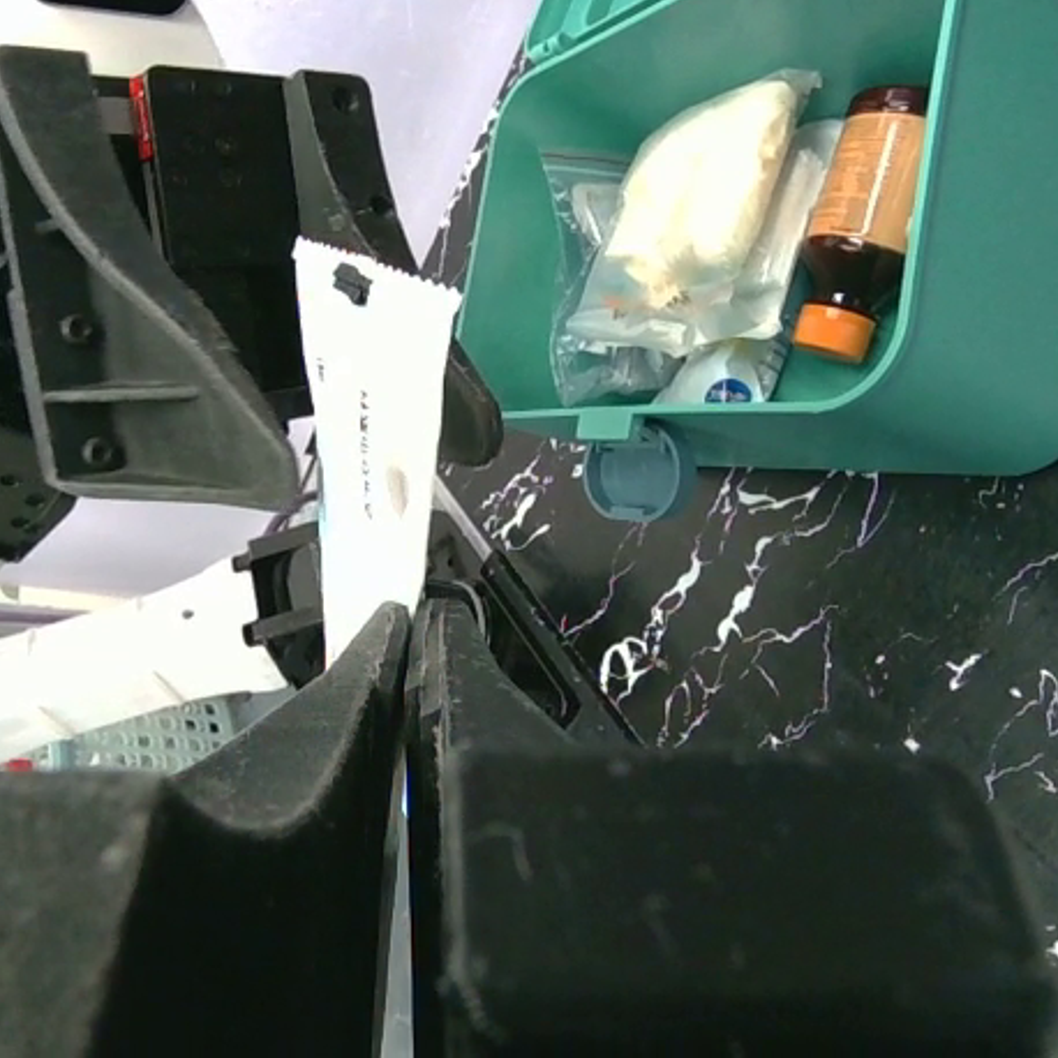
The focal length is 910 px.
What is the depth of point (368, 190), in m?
0.238
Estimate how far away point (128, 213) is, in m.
0.198
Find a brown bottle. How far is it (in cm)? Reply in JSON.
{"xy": [855, 248], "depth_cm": 34.0}
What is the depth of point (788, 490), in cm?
39.8
